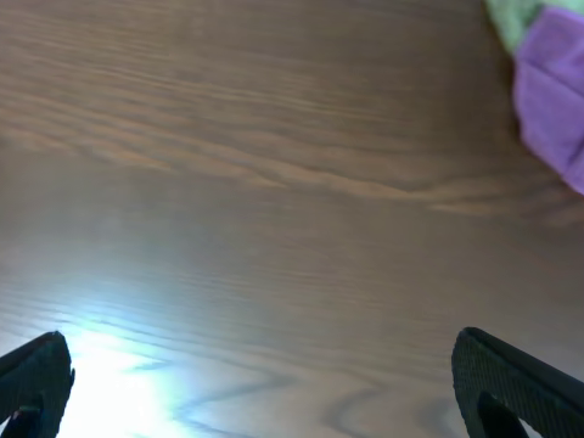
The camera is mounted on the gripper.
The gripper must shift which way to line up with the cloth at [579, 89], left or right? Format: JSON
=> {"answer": "right"}
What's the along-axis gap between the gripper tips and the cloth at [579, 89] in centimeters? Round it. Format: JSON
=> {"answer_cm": 32}
